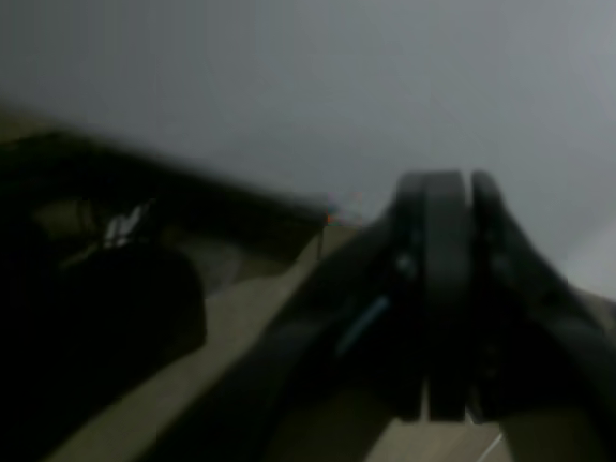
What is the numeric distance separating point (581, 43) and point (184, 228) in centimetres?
84.0

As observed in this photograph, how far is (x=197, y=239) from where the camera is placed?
96.0cm

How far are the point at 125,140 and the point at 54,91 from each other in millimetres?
24

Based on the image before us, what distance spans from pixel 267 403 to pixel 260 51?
0.14 m

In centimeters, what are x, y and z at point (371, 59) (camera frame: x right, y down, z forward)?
(1.9, -5.1, 17.6)

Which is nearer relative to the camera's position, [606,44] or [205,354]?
[606,44]

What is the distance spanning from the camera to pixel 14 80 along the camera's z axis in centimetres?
19.5

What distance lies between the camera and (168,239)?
0.96 m

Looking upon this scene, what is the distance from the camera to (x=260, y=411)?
2.66 inches

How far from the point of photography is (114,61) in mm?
189

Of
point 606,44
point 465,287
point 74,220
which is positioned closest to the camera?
point 465,287

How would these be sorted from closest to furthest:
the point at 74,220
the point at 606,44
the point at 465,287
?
1. the point at 465,287
2. the point at 606,44
3. the point at 74,220

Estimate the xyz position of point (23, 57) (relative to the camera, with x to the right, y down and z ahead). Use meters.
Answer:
(-0.081, -0.051, 0.194)

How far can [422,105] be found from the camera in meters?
0.17

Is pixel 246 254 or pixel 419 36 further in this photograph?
pixel 246 254

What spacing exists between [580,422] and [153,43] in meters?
0.16

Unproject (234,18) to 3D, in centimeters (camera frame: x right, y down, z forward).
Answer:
(-2.0, -6.2, 18.1)

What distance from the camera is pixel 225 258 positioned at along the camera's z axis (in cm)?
96.4

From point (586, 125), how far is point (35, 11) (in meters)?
0.17

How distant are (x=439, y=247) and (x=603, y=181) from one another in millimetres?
98

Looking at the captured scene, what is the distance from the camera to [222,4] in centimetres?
18.1

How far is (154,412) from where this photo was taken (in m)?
1.06

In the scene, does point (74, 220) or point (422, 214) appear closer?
point (422, 214)
